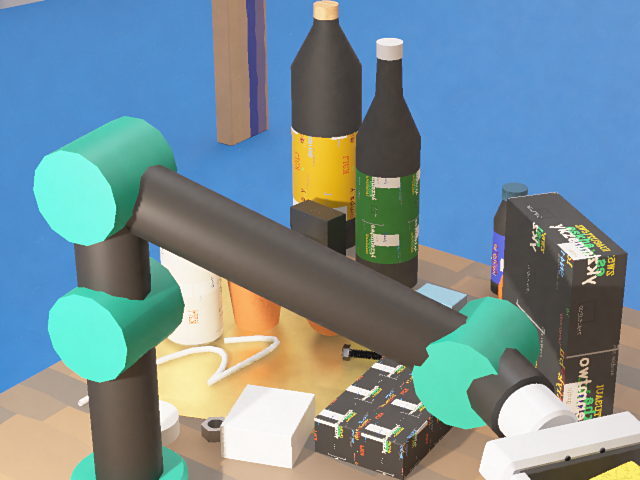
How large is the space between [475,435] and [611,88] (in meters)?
2.94

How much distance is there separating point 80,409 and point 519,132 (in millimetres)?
2573

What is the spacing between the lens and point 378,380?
143.8 cm

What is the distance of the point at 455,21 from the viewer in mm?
4834

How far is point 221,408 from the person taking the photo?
146.7cm

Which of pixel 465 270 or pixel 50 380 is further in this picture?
pixel 465 270

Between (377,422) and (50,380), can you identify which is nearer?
(377,422)

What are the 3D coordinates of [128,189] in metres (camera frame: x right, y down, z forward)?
(-0.154, -0.041, 1.142)

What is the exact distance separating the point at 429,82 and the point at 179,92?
2.452ft

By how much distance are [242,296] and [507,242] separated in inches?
12.55

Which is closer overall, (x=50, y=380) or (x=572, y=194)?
(x=50, y=380)

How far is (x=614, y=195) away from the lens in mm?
3475

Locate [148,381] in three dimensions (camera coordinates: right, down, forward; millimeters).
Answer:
(-150, 124, 1244)

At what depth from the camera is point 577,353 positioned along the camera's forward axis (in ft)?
4.43

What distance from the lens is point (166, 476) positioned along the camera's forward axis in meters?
1.30

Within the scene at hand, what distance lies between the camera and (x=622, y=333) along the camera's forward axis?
1.61 meters

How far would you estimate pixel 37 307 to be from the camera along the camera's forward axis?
9.724ft
